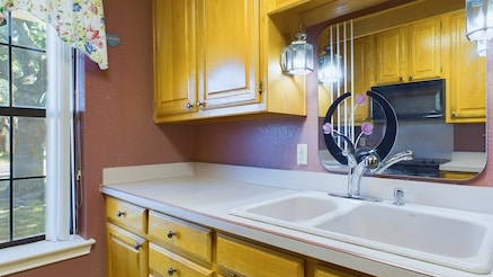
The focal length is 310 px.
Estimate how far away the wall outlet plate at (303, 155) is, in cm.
166.1
